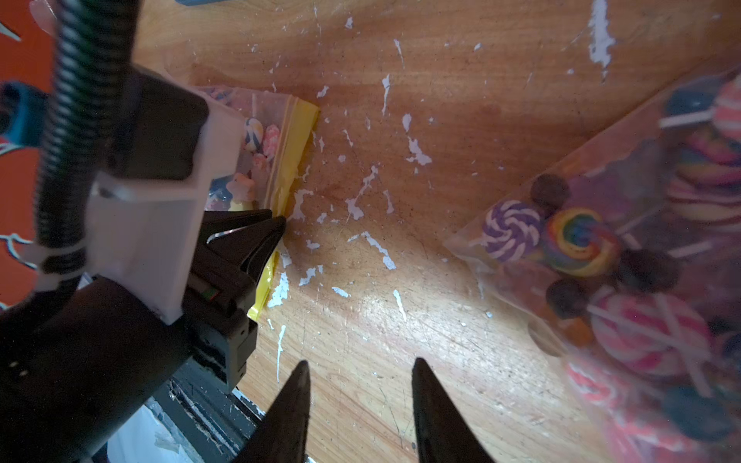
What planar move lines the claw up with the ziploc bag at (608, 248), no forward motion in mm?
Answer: 91 mm right, 38 mm up
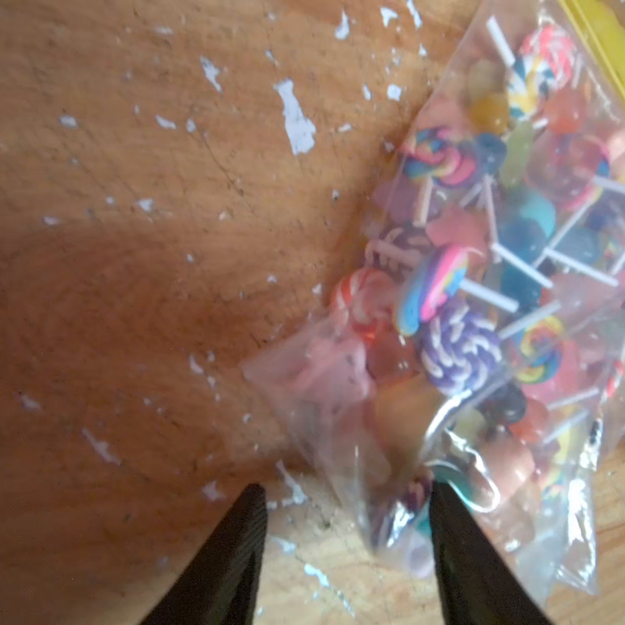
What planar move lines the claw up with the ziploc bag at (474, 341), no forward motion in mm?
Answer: 37 mm right, 33 mm up
